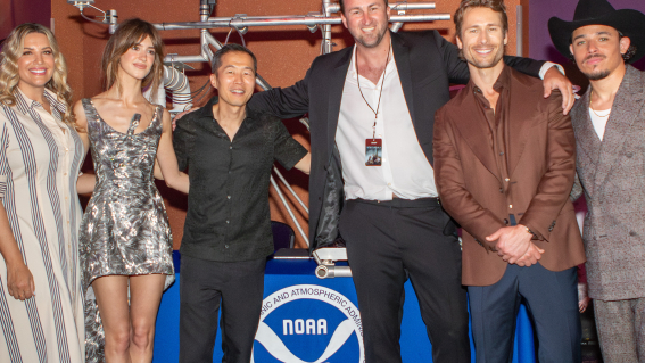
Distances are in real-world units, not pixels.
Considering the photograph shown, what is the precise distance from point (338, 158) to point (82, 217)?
41.3 inches

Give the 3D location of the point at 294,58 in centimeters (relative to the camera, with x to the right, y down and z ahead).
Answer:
(-21, -92, 470)

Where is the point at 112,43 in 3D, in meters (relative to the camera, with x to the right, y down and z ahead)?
(-0.82, -0.54, 2.46)

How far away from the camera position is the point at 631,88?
2109 millimetres

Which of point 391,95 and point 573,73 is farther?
point 573,73

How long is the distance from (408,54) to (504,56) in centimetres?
38

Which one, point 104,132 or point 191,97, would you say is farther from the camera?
point 191,97

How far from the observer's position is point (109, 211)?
7.84 feet

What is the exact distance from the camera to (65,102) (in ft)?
8.49

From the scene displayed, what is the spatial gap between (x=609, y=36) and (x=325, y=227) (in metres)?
1.29

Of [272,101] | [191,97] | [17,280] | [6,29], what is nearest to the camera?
[17,280]

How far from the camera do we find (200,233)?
8.17 feet

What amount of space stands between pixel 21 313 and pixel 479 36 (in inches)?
77.2

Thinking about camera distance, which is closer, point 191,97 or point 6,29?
point 191,97

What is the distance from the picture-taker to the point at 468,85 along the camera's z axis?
7.60 ft

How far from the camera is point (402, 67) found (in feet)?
8.20

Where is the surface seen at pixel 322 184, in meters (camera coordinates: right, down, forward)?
(0.00, 0.01, 2.56)

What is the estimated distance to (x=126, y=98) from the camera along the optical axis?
2495 millimetres

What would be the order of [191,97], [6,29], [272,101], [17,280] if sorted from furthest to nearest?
1. [6,29]
2. [191,97]
3. [272,101]
4. [17,280]

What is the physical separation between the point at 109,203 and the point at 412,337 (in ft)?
4.45

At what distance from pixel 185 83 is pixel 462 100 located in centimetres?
159

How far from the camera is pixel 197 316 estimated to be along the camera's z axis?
8.16ft

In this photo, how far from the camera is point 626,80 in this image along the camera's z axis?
84.2 inches
